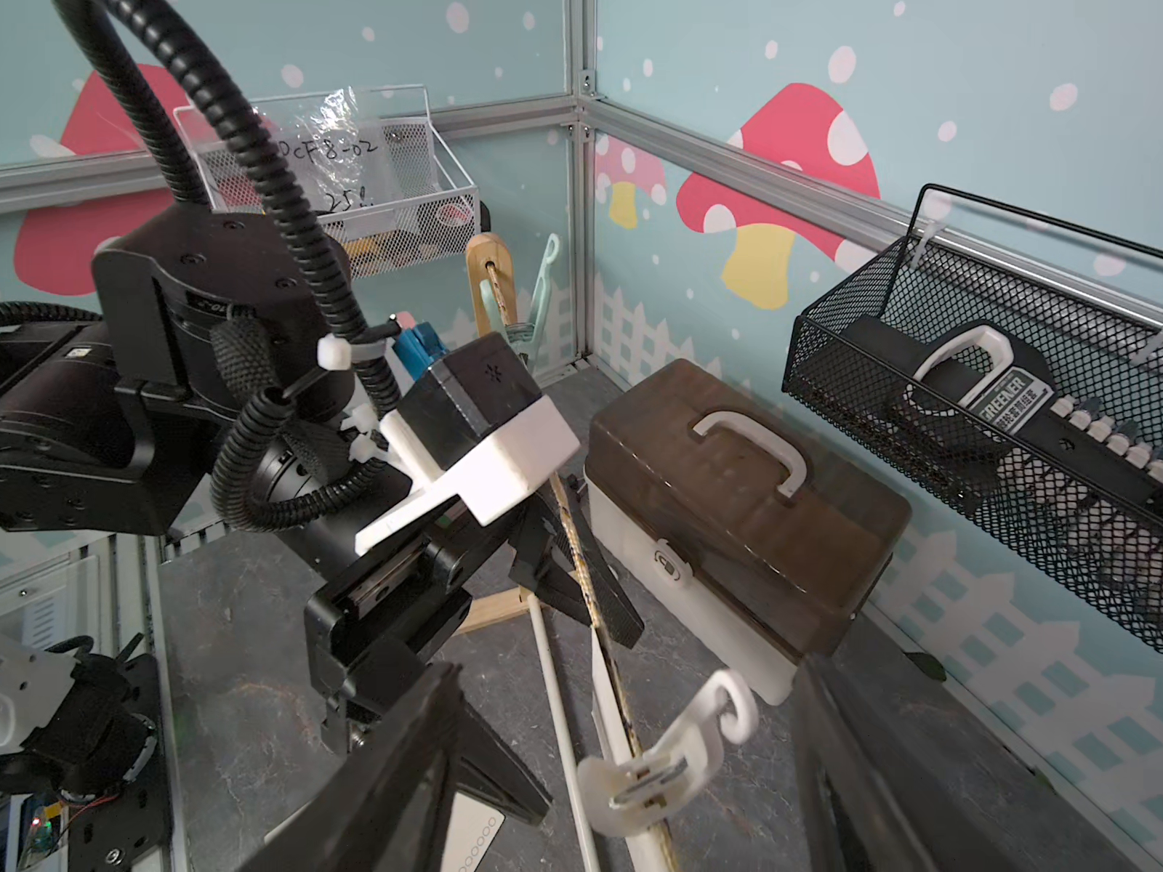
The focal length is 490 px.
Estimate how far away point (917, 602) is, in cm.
61.2
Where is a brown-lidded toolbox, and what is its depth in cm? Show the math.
Position in the image: (741, 519)
Edge pixels: (590, 434), (855, 613)
Size in pixels = √((855 - 590)² + (613 - 434)²) = 320 px
Physical size ≈ 30.9 cm
Depth = focal length · physical size / size in pixels = 490 · 30.9 / 320 = 47.3 cm
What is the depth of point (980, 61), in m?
0.382
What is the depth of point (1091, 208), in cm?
36.3
